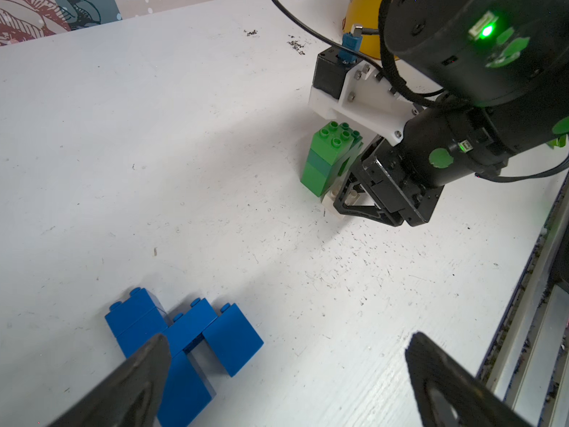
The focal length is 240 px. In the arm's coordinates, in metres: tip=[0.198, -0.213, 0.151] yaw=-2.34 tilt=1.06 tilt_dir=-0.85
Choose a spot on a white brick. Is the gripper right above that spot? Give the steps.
White brick: pixel (330, 201)
Spot straight below the gripper: (265, 362)
Gap right in the image ≈ 0.070 m
Gap up in the image ≈ 0.152 m
Image right, in the arm's axes = (cos(yaw), sin(yaw)) = (cos(-2.34), sin(-2.34)) = (-0.696, -0.718)
Image up, in the arm's axes = (-sin(yaw), cos(yaw)) = (0.718, -0.696)
Move = gap right * image right + gap up * image up = 0.070 * (-0.696, -0.718) + 0.152 * (0.718, -0.696) = (0.060, -0.156) m
Target = tip + move = (0.198, -0.213) + (0.060, -0.156) = (0.258, -0.369) m
Distance to move = sqrt(0.060^2 + (-0.156)^2) = 0.167 m
Lined up (within 0.02 m)? 0.167 >= 0.02, so no
